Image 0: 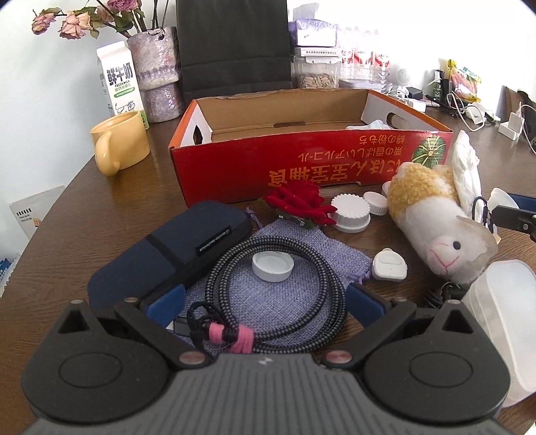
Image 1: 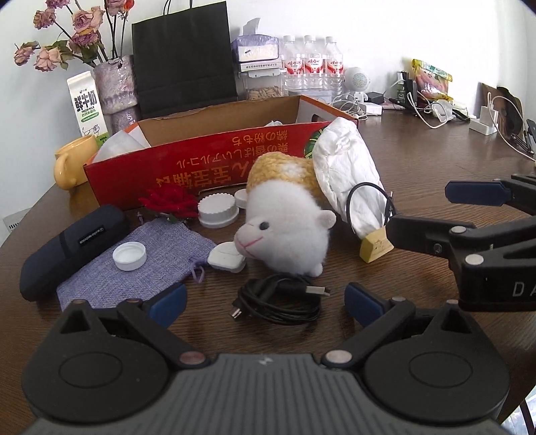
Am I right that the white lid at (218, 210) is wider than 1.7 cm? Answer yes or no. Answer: yes
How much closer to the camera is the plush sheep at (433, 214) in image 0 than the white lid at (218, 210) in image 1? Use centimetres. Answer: 7.0 cm
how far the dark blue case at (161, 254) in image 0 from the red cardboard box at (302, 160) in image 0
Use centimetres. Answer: 15.1 cm
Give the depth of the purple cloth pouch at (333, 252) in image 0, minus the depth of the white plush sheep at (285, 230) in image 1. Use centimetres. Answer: 3.6 cm
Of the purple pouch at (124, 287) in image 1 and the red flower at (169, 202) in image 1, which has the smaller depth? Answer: the purple pouch
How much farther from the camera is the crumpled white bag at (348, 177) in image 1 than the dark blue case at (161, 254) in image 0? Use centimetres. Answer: 3.1 cm
